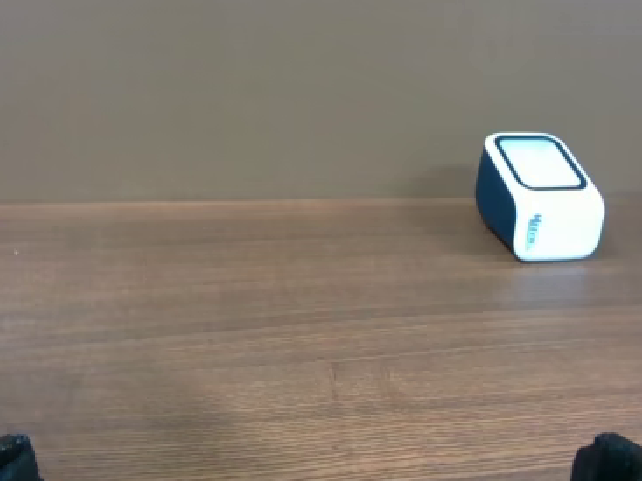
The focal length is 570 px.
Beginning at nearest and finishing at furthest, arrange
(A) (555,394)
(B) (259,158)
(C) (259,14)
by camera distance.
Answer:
1. (A) (555,394)
2. (C) (259,14)
3. (B) (259,158)

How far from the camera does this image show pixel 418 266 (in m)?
0.513

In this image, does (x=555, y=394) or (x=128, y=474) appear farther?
(x=555, y=394)

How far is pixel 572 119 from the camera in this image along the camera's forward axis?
2.098 feet

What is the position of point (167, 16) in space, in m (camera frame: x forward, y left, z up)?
(0.536, 0.144, 0.209)

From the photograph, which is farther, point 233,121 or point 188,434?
point 233,121

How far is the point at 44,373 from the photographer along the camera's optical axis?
1.204ft

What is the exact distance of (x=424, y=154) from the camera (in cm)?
63.6

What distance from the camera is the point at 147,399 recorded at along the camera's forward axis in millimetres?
350

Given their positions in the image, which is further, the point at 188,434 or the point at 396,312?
the point at 396,312

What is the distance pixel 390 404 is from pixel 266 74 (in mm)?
360

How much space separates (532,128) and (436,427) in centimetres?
41.5

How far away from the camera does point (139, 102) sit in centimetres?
56.9

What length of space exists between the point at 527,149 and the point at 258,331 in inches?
12.86

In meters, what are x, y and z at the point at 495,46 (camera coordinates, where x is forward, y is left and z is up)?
(0.590, -0.180, 0.199)

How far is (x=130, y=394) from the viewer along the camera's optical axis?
0.354 meters

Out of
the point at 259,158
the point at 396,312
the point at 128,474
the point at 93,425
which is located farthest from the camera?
the point at 259,158

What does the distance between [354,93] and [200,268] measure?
0.805 ft

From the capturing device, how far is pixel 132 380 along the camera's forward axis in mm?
366

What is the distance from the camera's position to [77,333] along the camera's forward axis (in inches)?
16.00

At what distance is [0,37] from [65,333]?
302 millimetres

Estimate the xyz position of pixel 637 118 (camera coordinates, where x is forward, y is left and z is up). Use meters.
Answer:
(0.649, -0.360, 0.139)

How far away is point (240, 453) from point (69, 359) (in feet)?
0.482
